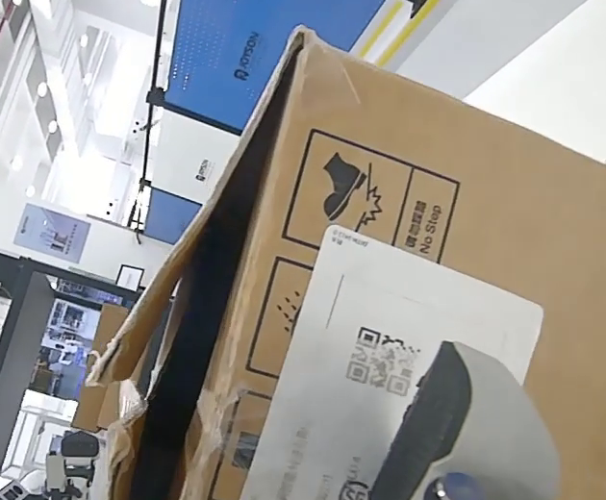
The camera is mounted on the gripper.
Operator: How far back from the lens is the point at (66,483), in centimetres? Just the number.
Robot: 55.2
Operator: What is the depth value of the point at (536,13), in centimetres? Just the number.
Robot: 150.7
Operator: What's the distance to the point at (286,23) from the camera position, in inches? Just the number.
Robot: 100.1
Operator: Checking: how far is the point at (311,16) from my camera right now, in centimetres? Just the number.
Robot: 249.5
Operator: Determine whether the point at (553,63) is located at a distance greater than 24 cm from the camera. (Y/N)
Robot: Y
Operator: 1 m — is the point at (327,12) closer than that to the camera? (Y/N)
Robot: N
